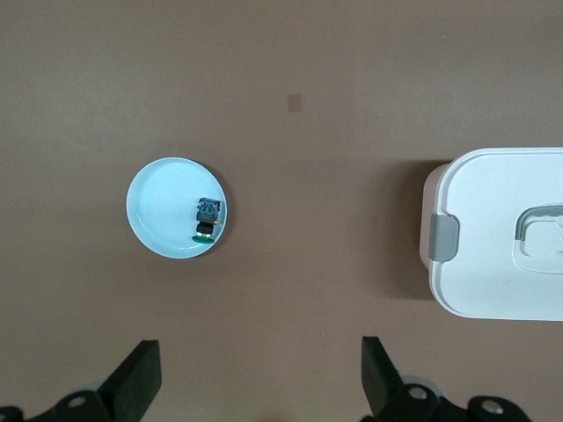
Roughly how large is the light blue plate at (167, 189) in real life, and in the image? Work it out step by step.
Real size ~ 18.3 cm
Opposite edges: (176, 157), (176, 258)
Apparent size = 258 - 157 = 101 px
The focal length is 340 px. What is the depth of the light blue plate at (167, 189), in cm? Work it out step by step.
Distance from the camera = focal length * real size / apparent size = 340 * 18.3 / 101 = 61.6 cm
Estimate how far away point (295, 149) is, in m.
0.598
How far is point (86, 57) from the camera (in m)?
0.589
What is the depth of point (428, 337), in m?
0.646
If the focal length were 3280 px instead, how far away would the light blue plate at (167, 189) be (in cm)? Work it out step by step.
Distance from the camera = focal length * real size / apparent size = 3280 * 18.3 / 101 = 594.3 cm
